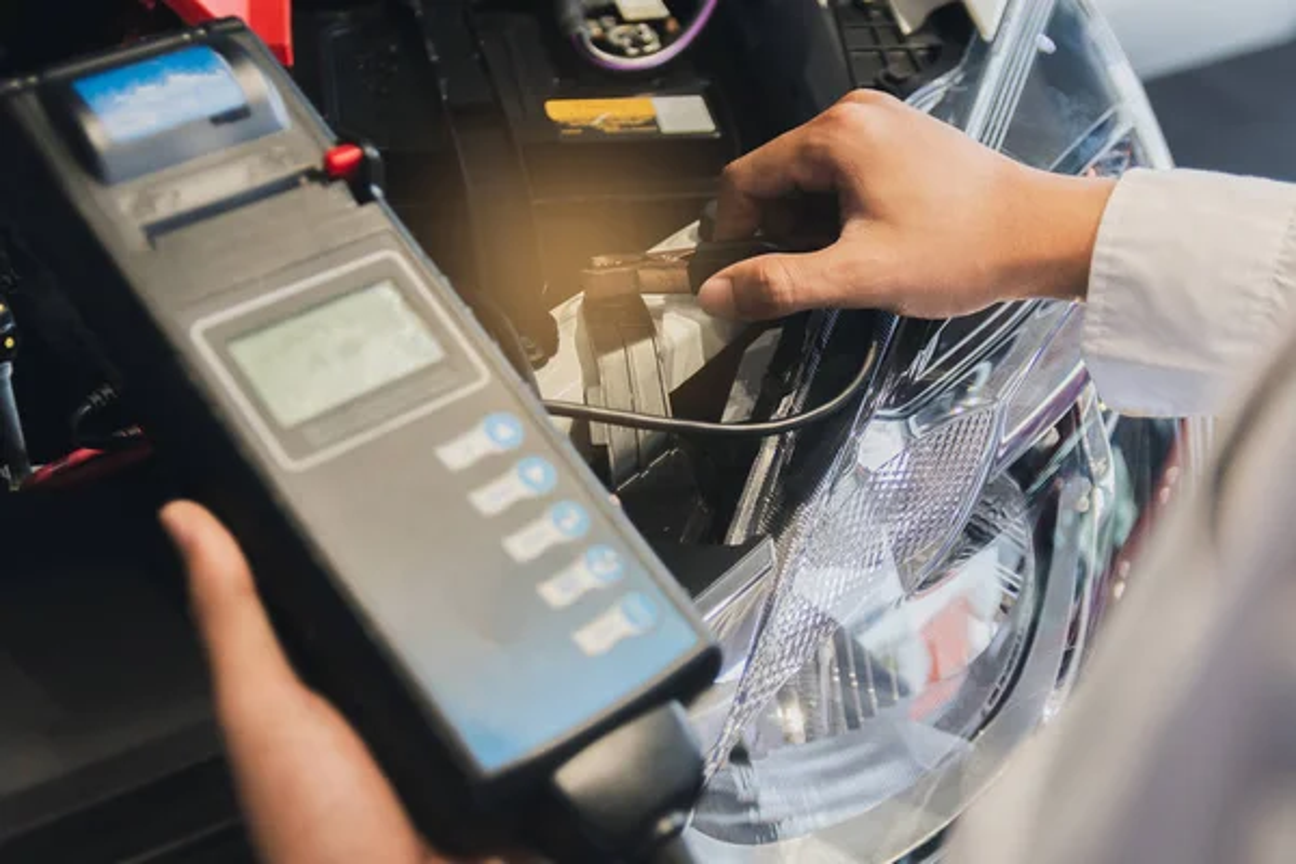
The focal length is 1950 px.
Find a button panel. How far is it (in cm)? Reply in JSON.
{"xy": [549, 536], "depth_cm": 55.0}
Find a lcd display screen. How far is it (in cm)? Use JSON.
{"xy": [335, 353], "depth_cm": 56.1}
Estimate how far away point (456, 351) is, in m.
0.570
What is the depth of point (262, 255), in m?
0.566
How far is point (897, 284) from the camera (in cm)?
72.0
